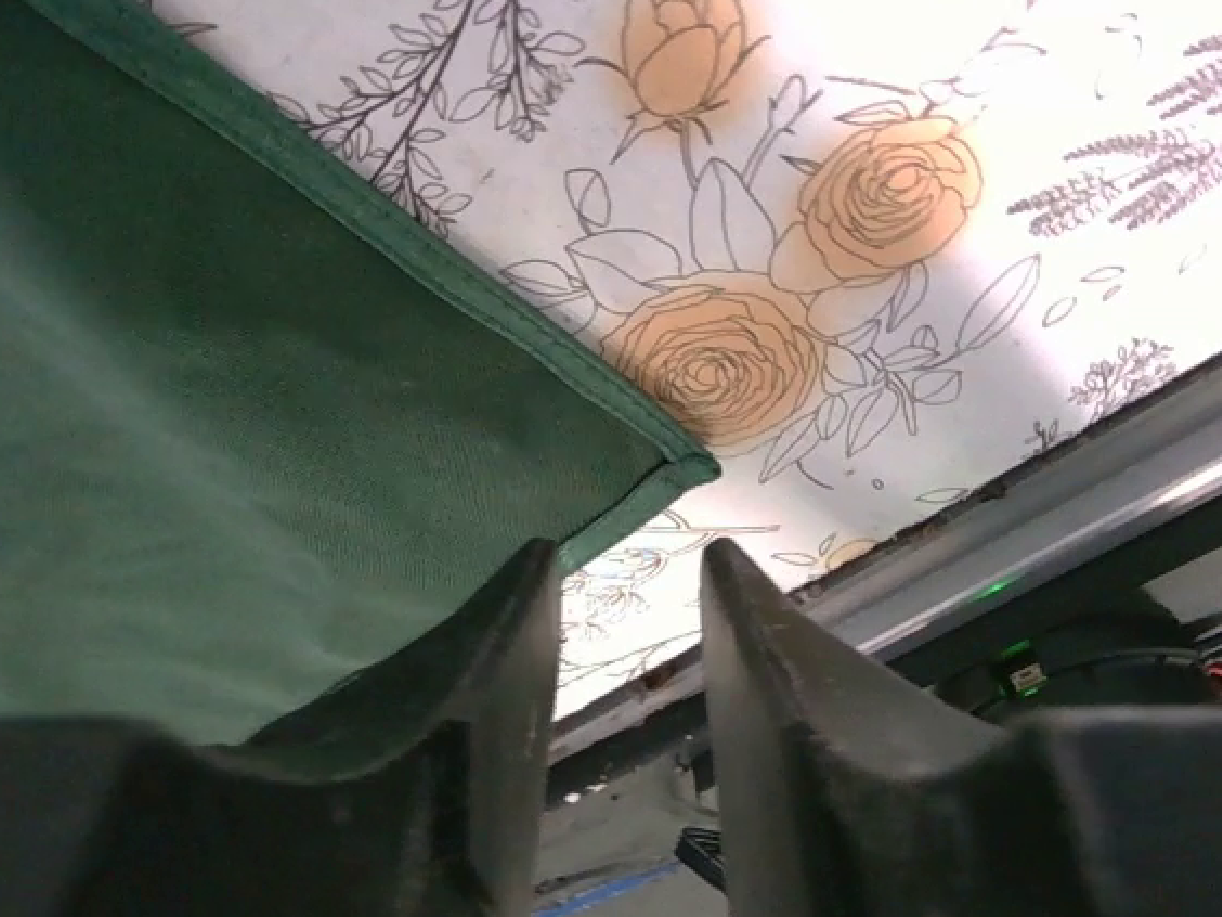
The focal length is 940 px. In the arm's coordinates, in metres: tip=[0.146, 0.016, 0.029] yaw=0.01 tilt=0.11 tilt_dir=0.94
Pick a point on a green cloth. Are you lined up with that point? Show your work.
Green cloth: at (144, 423)
Going straight down, the gripper lands at: (620, 431)
Offset right in the picture: about -0.082 m
Offset up in the picture: about 0.008 m
Picture right, in the arm's axes = (cos(yaw), sin(yaw)) = (cos(0.01), sin(0.01)) = (1.000, 0.010)
Picture up, in the arm's axes = (-sin(yaw), cos(yaw)) = (-0.010, 1.000)
Move = offset right * picture right + offset up * picture up = -0.082 * (1.000, 0.010) + 0.008 * (-0.010, 1.000) = (-0.082, 0.007) m
Target = tip + move = (0.146, 0.016) + (-0.082, 0.007) = (0.064, 0.023) m
Length of the move = sqrt((-0.082)^2 + 0.007^2) = 0.082 m
Lined up (within 0.02 m)? 0.082 >= 0.02, so no
